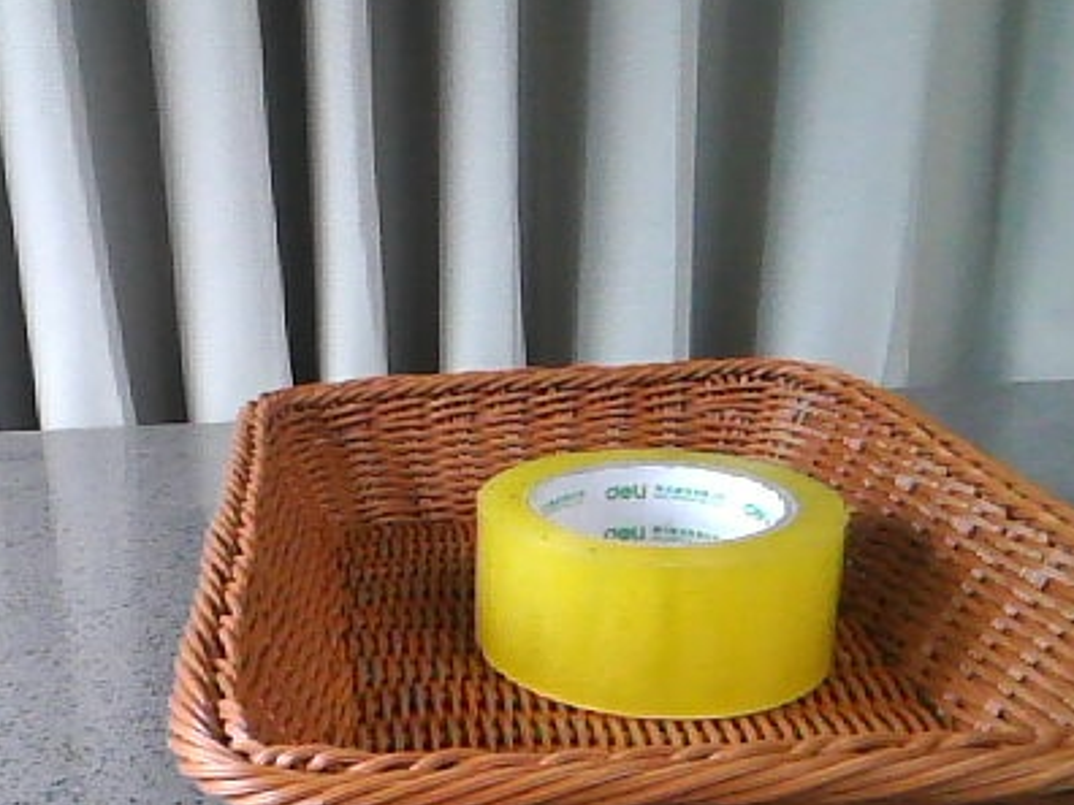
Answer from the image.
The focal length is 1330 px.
object width the yellow tape roll: 105 mm
the yellow tape roll distance to camera: 373 mm
direct distance the yellow tape roll located at [654, 581]–the basket located at [985, 776]: 133 mm
